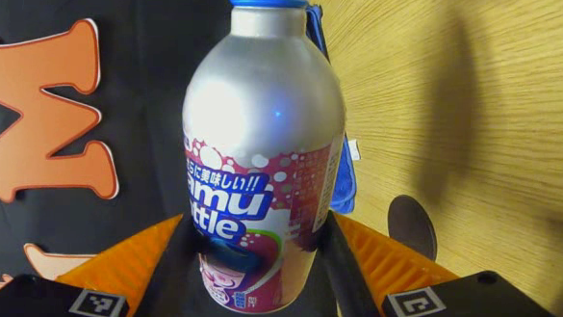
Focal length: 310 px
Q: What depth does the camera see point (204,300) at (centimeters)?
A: Roughly 56.9 centimeters from the viewpoint.
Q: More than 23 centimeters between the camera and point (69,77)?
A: yes
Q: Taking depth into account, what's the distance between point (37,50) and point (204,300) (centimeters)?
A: Approximately 64.9 centimeters.
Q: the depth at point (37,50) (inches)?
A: Roughly 16.0 inches from the viewpoint.
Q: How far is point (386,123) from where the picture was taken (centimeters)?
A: Maybe 29.5 centimeters.
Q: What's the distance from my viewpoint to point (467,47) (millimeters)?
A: 157 millimeters.
